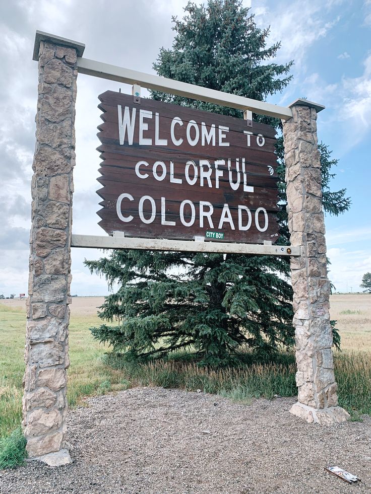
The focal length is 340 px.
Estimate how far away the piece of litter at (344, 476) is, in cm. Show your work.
Opposite edges: (327, 467), (357, 482)
Real span: about 33.8 cm
Span in the image = sqrt((357 - 327)^2 + (482 - 467)^2) = 34 px
Distance from the camera = focal length * real span / span in the image = 340 * 33.8 / 34 = 338.0 cm
